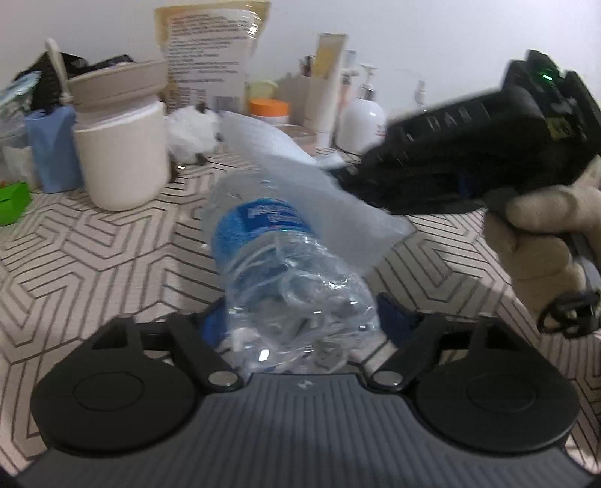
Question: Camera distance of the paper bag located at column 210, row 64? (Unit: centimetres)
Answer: It's roughly 34 cm from the lens.

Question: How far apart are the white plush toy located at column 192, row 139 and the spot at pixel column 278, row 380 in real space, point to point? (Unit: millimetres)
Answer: About 307 mm, straight-line.

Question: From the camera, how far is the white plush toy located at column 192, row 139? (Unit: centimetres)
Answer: Approximately 30 cm.

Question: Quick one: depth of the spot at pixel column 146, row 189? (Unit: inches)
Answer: Estimated at 9 in.

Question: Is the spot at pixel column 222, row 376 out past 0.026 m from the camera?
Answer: Yes

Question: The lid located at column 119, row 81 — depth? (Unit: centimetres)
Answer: Roughly 15 cm from the viewpoint.

